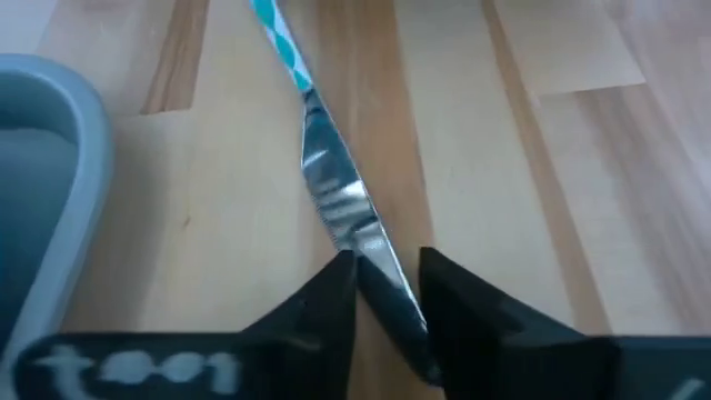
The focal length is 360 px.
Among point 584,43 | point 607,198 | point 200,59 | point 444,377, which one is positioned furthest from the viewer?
point 200,59

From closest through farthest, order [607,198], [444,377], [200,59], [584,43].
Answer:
1. [444,377]
2. [607,198]
3. [584,43]
4. [200,59]

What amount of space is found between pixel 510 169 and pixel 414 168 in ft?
0.098

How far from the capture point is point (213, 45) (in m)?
0.152

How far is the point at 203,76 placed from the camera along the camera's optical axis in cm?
14.5

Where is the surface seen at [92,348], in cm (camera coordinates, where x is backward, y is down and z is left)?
(-3.4, 1.4, 2.6)

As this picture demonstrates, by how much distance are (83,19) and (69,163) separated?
0.283 feet

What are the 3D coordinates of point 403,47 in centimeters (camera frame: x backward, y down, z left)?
(-13.8, -6.0, -1.8)

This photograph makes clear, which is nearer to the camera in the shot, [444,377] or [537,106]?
[444,377]

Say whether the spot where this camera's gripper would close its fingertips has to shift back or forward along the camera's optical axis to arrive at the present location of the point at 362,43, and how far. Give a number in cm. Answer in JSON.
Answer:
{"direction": "forward", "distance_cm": 3.2}

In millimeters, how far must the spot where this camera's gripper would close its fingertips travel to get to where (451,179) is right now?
33

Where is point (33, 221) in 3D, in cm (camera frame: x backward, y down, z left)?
(-12.3, 0.6, 11.2)

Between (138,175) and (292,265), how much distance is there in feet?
0.234

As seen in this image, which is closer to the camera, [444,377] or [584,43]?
[444,377]

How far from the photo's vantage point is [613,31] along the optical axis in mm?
128

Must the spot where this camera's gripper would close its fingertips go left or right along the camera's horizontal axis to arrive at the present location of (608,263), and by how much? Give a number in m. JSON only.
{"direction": "right", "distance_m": 0.059}

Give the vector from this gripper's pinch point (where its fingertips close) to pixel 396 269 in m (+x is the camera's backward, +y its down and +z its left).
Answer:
(0.014, -0.002, 0.000)

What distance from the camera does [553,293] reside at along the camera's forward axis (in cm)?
9.6

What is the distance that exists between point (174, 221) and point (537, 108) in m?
0.125

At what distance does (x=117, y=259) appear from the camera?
0.117 metres

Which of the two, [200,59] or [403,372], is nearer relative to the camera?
[403,372]

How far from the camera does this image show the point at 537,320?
0.064 meters

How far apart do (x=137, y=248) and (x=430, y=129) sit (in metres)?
0.105

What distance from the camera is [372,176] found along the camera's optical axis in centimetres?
11.2

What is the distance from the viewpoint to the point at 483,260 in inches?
3.84

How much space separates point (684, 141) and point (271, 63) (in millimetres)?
139

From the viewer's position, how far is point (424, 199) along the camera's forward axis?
0.353 feet
